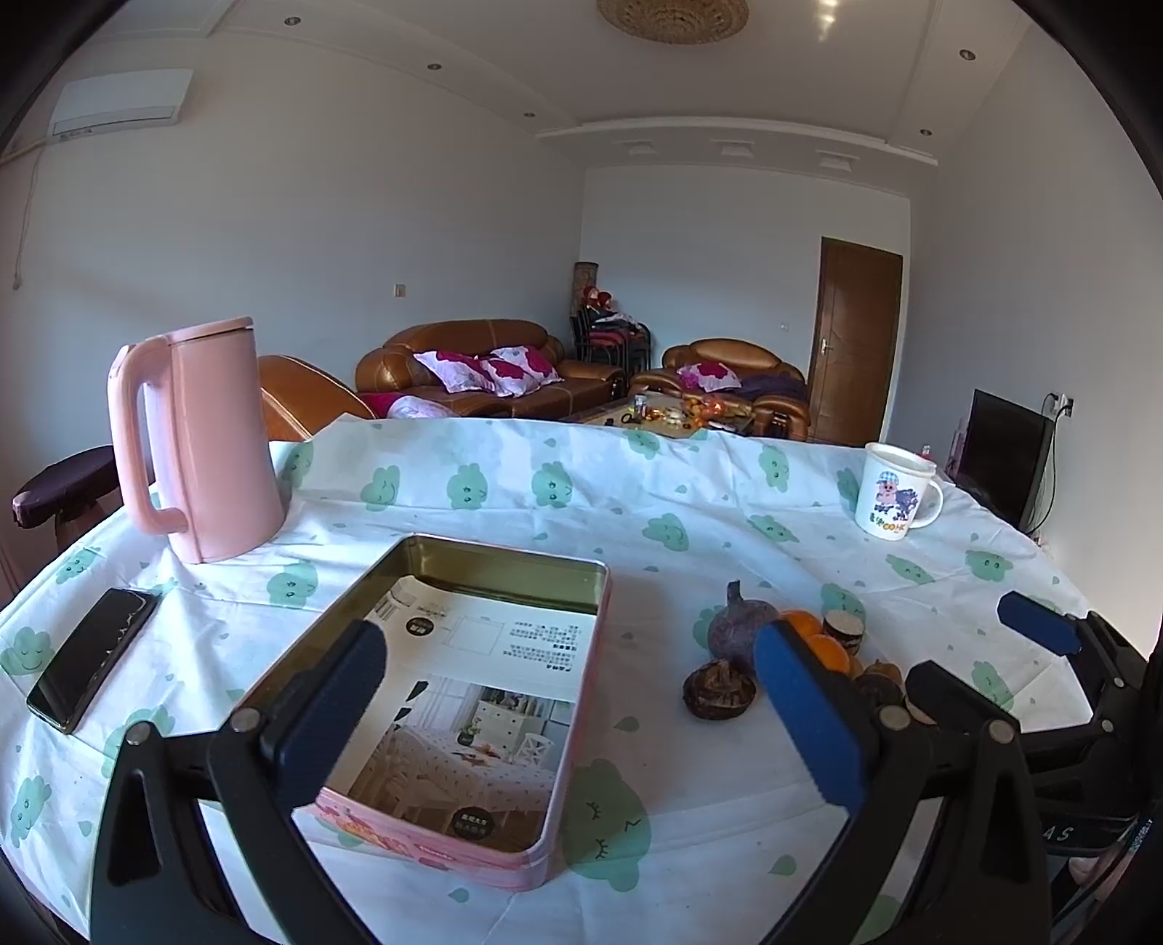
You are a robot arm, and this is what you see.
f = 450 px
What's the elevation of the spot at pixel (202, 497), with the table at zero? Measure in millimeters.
56 millimeters
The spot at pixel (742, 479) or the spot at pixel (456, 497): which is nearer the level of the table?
the spot at pixel (456, 497)
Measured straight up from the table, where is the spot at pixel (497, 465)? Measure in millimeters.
24 millimeters
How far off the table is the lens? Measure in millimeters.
199 millimeters
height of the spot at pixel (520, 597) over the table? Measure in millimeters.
0 millimeters
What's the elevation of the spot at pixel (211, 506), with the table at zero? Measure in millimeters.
46 millimeters
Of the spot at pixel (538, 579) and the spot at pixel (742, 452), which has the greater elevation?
the spot at pixel (742, 452)
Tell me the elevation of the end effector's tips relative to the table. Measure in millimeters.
113 millimeters
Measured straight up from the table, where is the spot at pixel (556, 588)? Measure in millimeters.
17 millimeters
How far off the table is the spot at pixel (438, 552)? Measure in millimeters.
29 millimeters
